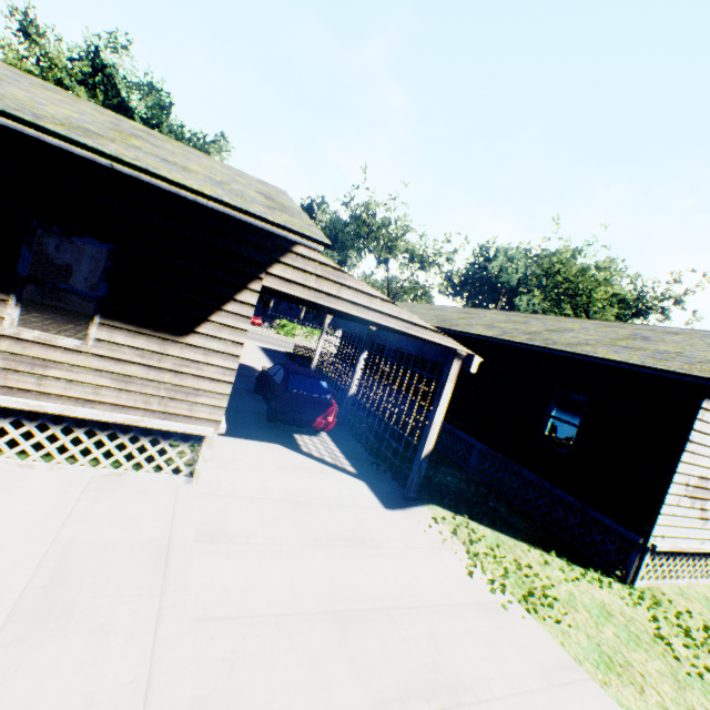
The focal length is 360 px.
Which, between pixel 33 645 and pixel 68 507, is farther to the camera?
pixel 68 507

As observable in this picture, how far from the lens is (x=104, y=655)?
319 cm

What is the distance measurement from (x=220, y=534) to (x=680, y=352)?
10.3 m

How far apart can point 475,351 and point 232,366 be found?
9.65 m

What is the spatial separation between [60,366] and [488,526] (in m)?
8.92

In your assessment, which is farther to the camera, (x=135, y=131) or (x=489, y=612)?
(x=135, y=131)

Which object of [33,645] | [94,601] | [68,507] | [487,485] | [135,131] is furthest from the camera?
[487,485]

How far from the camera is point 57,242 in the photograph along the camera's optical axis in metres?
12.7

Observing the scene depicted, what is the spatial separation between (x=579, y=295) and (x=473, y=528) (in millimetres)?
63225

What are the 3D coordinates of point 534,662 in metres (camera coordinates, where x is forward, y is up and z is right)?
(4.64, -4.02, 2.34)

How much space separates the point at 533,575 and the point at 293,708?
5.38 meters

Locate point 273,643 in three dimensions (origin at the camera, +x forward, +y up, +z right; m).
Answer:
(3.79, -3.08, -0.87)

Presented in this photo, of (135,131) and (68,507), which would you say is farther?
(135,131)

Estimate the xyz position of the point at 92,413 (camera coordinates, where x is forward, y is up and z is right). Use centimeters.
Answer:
(536, -88, -396)

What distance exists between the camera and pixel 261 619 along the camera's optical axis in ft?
13.2

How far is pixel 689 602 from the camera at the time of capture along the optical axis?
25.0 feet

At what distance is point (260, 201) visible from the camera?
19.5 feet

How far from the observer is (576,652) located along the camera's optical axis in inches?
200

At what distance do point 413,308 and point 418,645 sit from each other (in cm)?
1863

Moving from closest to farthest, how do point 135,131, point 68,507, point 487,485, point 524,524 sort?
point 68,507 < point 135,131 < point 524,524 < point 487,485

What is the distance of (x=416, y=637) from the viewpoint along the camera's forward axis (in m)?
4.46

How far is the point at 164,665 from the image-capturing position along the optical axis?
128 inches

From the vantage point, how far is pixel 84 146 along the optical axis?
151 inches
